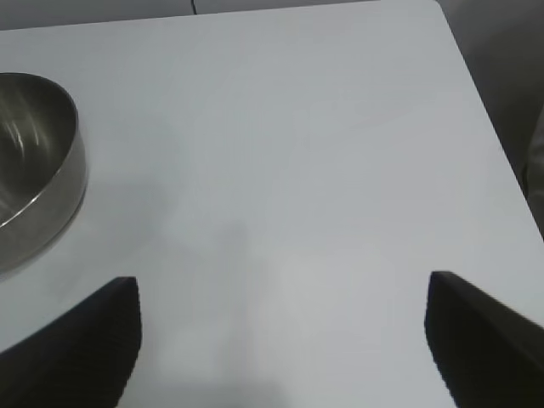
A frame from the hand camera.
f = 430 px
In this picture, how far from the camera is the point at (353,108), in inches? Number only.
18.7

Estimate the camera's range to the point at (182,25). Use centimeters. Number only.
59.4

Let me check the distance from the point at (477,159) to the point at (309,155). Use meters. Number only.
0.160

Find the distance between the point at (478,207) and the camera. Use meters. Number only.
0.385

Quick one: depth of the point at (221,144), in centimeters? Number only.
44.8

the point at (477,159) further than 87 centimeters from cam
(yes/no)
No

